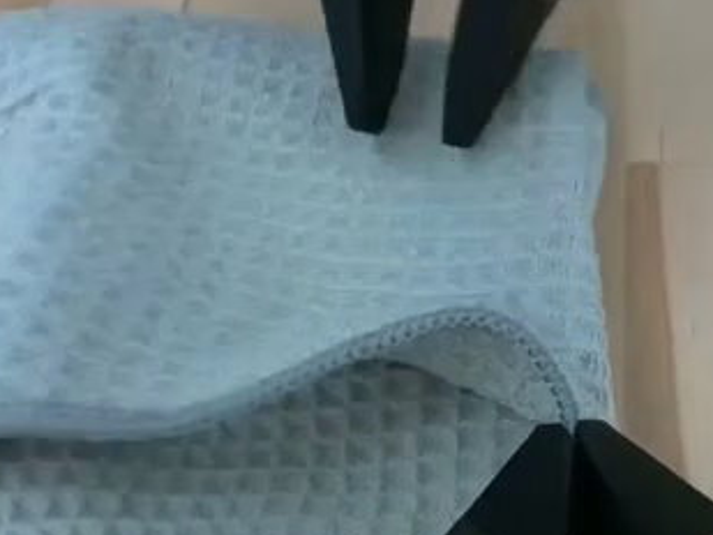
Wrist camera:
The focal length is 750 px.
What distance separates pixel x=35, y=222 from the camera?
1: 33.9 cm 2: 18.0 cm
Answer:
2
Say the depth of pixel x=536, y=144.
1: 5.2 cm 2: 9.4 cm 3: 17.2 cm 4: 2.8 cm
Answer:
3
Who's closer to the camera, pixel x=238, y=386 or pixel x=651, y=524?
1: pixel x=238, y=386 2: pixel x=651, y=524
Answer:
2
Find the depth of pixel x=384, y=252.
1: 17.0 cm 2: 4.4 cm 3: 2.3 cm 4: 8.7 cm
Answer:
1
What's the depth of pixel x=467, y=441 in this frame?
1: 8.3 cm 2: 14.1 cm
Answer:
2
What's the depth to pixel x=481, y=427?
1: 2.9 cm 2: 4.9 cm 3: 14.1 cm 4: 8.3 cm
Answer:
3
